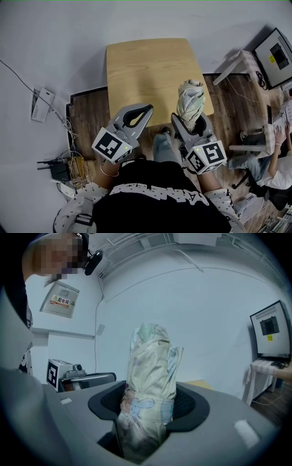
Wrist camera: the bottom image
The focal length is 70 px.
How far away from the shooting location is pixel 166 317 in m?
0.673

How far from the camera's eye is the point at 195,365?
56.3 centimetres

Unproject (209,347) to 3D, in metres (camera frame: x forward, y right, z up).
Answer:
(0.521, 0.596, 0.006)

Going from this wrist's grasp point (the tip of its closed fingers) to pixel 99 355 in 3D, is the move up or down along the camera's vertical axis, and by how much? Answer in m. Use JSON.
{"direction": "down", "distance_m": 0.088}

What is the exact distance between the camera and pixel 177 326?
2.086ft

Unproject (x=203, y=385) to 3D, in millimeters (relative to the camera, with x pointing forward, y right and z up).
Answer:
(431, 477, -318)

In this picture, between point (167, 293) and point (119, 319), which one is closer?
point (167, 293)

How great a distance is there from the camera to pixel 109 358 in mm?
944

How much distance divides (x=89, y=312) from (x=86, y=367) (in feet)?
2.811

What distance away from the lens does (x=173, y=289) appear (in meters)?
0.644

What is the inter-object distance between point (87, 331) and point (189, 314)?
1.334m

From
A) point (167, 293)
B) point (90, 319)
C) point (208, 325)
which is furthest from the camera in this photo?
point (90, 319)

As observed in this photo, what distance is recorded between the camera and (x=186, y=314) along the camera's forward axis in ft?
1.984

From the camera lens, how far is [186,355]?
0.599 m

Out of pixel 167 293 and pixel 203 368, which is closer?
pixel 203 368

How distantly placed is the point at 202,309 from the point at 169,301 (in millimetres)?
361

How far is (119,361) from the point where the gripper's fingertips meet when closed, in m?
0.857

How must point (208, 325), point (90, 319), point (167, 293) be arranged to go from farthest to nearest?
1. point (90, 319)
2. point (167, 293)
3. point (208, 325)

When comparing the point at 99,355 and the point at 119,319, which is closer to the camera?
the point at 119,319

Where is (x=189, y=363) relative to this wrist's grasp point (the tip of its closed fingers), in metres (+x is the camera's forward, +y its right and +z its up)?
(0.477, 0.422, -0.097)

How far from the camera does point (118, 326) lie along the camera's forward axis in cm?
89.8

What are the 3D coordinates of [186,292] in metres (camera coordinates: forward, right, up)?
(0.594, 0.456, 0.635)

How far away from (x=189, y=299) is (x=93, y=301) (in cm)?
148.1

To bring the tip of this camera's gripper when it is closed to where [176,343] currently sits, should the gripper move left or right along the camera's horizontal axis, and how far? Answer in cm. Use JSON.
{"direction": "right", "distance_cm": 29.7}

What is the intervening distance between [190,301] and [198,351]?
54.1cm

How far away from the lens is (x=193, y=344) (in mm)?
575

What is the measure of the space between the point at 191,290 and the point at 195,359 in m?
0.772
